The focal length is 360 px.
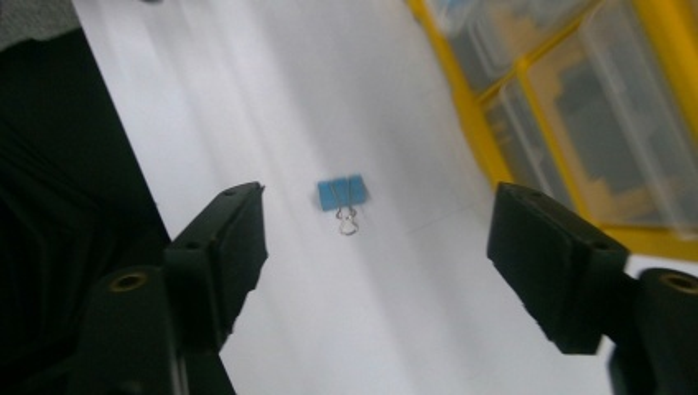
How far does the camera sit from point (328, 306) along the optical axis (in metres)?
0.35

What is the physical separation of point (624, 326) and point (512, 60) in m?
0.21

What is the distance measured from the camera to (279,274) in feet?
1.13

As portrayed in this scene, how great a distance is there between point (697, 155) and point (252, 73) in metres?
0.33

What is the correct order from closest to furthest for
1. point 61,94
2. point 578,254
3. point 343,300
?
1. point 578,254
2. point 343,300
3. point 61,94

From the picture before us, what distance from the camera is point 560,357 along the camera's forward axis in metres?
0.35

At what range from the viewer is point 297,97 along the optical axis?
354mm

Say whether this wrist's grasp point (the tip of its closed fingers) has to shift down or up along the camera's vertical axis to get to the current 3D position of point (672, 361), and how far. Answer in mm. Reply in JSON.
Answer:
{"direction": "down", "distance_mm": 17}

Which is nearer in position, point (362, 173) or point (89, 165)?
point (362, 173)

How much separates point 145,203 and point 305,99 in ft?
0.80

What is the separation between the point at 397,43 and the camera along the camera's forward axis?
1.180 ft

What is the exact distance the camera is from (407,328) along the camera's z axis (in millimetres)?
348

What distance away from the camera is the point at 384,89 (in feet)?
1.17

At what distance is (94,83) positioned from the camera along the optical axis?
41.1 centimetres

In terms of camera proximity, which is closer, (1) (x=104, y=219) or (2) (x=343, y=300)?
(2) (x=343, y=300)

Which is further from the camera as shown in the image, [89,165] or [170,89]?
[89,165]

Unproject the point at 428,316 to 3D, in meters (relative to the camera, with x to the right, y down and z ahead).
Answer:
(0.078, 0.117, 0.349)

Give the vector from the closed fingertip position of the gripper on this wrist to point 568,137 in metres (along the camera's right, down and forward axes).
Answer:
(0.132, -0.045, 0.115)

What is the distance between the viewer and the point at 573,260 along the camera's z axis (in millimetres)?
69

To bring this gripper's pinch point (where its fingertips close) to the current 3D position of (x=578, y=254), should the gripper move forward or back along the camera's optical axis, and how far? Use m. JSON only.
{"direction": "back", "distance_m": 0.043}

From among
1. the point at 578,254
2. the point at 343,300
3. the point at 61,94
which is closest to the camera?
the point at 578,254

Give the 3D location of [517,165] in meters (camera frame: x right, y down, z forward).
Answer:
(0.147, -0.028, 0.309)

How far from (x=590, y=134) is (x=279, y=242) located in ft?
0.86

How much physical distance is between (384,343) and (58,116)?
1.429ft

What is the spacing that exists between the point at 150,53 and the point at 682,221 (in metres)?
0.43

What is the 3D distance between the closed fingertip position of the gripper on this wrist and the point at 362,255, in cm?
24.3

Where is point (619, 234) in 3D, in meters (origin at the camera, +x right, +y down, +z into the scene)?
(0.166, 0.023, 0.218)
